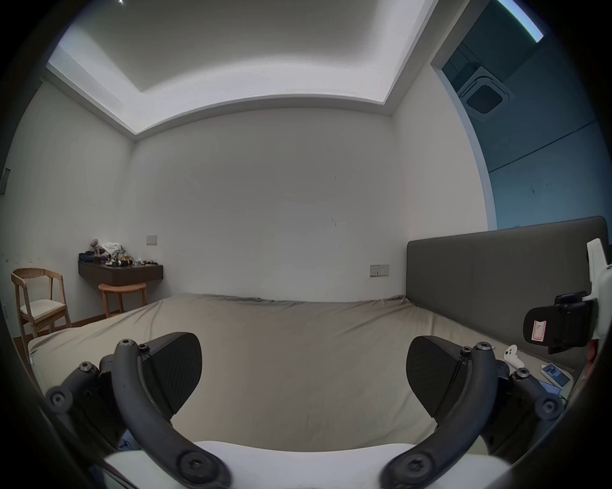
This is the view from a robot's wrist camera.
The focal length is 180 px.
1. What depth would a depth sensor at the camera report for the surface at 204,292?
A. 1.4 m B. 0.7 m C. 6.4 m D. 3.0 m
A
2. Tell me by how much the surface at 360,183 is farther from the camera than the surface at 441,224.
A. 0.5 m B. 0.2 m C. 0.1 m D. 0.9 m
A
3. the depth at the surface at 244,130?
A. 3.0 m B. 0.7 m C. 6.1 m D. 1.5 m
D
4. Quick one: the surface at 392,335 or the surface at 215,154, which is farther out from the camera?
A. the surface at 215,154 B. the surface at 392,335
A
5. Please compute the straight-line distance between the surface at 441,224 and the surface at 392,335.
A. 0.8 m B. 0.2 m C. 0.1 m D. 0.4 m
A
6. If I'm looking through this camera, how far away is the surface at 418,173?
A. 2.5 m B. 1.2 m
B
